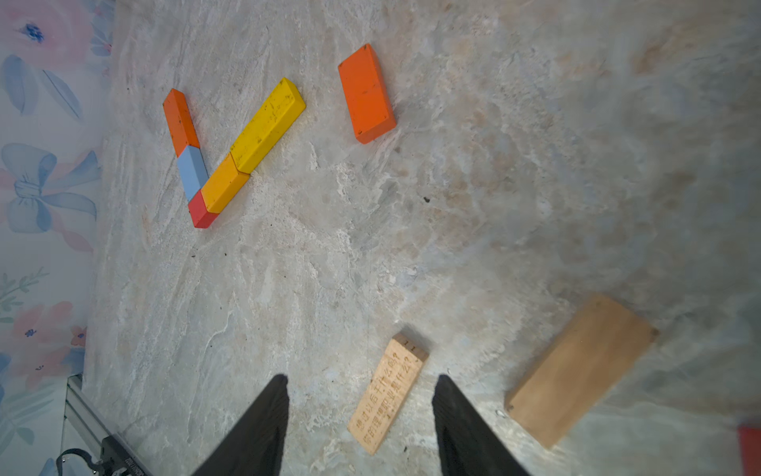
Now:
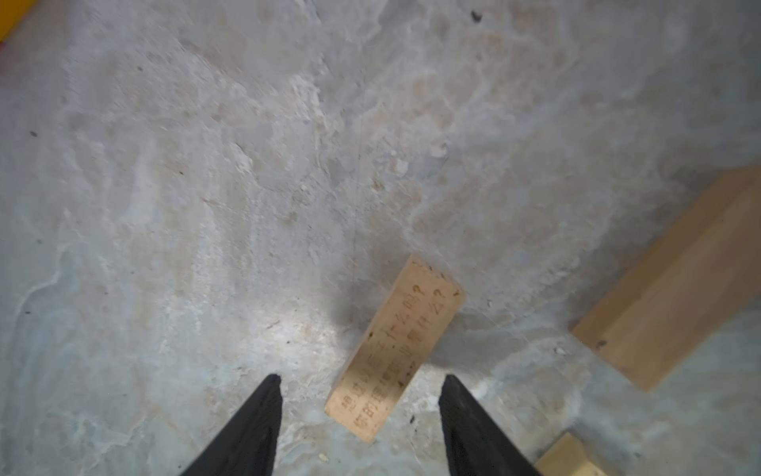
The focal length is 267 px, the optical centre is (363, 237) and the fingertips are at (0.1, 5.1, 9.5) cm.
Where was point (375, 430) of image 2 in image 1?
[375, 447]
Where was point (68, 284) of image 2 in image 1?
[230, 332]
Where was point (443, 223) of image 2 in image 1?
[417, 315]
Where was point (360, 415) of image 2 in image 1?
[366, 435]
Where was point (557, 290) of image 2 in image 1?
[492, 367]
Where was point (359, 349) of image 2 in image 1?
[366, 389]
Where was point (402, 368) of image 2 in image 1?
[389, 406]
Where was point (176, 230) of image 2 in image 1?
[280, 307]
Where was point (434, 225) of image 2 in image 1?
[412, 315]
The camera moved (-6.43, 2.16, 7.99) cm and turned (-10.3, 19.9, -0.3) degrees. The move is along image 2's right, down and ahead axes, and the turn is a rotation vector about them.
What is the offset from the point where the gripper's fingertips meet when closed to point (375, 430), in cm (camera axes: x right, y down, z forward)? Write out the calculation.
In image 1: (375, 447)
Lens distortion: small
Without the rotation = (375, 447) rotated by (10.3, -19.9, 0.3) degrees = (283, 385)
Parallax in x = 283 - 375 = -92 px
Pixels from centre = 283 - 363 = -80 px
Depth = (focal length * move right - pixels from centre * move ahead) / parallax = (267 * (-6.43) - (-80) * 7.99) / (-92) = (-1716.81 - (-639.2)) / (-92) = -1077.61 / (-92) = 11.7 cm
Right of the camera: about 0.5 cm
Down from the camera: about 7.9 cm
From the fingertips = (right, down, depth) - fingertips = (0.5, 7.9, 11.7) - (0.1, 5.1, 9.5) = (0.4, 2.8, 2.2) cm
Between the fingers? no
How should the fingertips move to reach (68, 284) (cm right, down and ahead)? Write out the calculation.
In image 1: (230, 332)
Lens distortion: small
Without the rotation = (230, 332) rotated by (10.3, -19.9, 0.3) degrees = (95, 298)
Parallax in x = 95 - 68 = 27 px
Pixels from centre = 95 - 363 = -268 px
Depth = (focal length * move right - pixels from centre * move ahead) / parallax = (267 * (-6.43) - (-268) * 7.99) / 27 = (-1716.81 - (-2141.32)) / 27 = 424.51 / 27 = 15.7 cm
Right of the camera: about -17.4 cm
Down from the camera: about 2.6 cm
From the fingertips = (right, down, depth) - fingertips = (-17.4, 2.6, 15.7) - (0.1, 5.1, 9.5) = (-17.5, -2.5, 6.2) cm
Between the fingers? no
